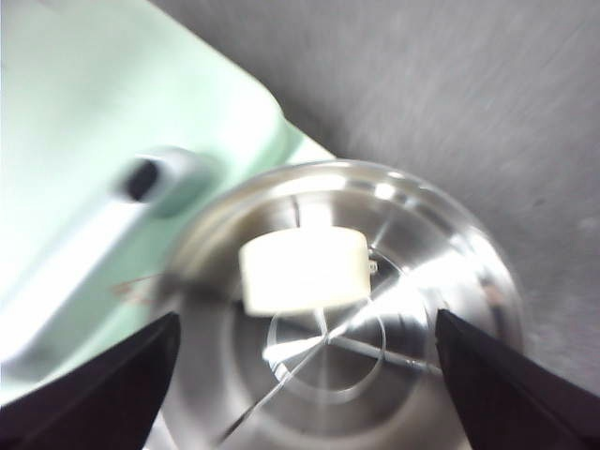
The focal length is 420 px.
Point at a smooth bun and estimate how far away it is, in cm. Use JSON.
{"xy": [302, 268], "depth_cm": 18.3}
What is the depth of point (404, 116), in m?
0.336
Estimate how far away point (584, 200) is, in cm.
32.1
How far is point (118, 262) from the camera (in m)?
0.217
